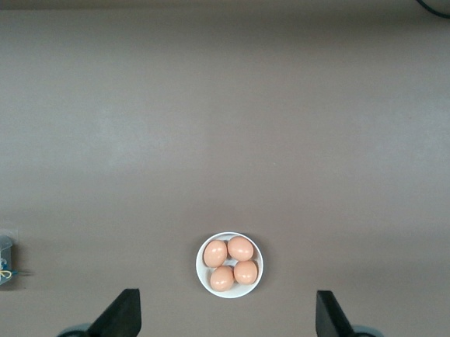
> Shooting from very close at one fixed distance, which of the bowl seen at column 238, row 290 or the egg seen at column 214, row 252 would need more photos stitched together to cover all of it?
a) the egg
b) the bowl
b
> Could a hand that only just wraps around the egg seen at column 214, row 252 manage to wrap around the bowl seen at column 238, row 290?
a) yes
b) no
b
